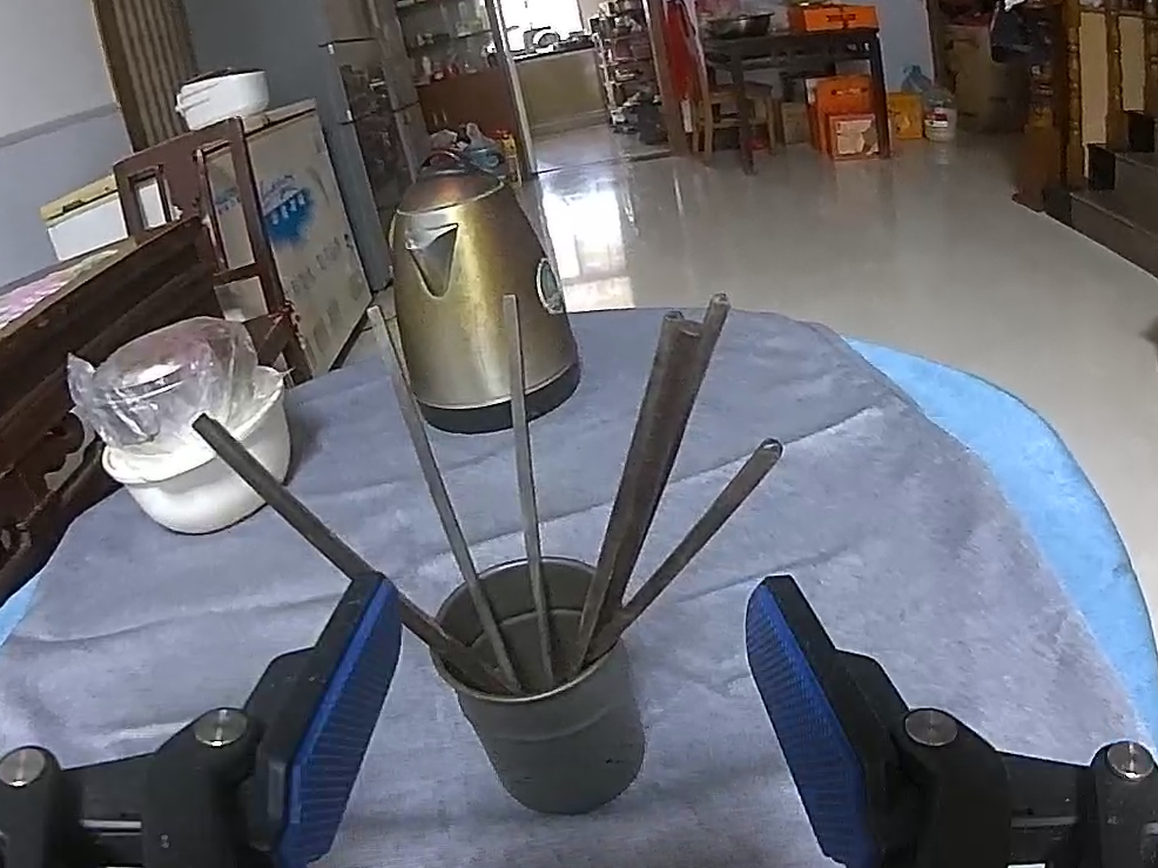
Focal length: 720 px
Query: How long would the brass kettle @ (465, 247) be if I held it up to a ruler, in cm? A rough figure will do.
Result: 22 cm end to end.
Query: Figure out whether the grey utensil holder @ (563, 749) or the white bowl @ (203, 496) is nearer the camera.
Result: The grey utensil holder, by the look of it.
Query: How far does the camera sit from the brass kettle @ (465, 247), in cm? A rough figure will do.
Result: Approximately 57 cm.
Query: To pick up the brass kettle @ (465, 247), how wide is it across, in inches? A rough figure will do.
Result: roughly 6 in
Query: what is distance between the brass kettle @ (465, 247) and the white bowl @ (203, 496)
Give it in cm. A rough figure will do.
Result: It comes to 30 cm.
